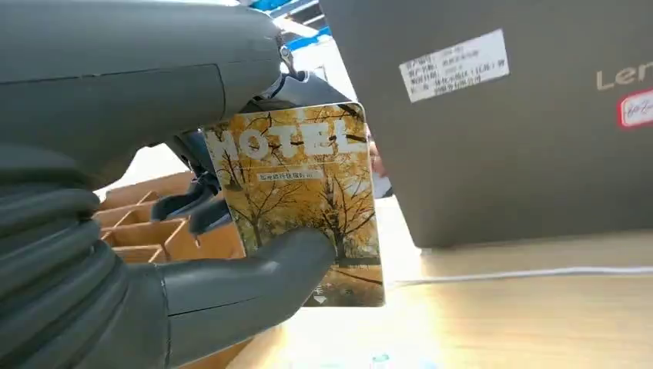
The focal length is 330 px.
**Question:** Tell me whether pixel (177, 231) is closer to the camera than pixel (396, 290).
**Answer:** yes

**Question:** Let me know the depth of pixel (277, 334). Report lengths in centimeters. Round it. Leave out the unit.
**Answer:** 25

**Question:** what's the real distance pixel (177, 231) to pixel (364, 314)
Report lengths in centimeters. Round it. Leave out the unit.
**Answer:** 14

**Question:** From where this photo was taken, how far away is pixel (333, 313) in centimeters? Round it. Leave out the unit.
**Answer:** 25

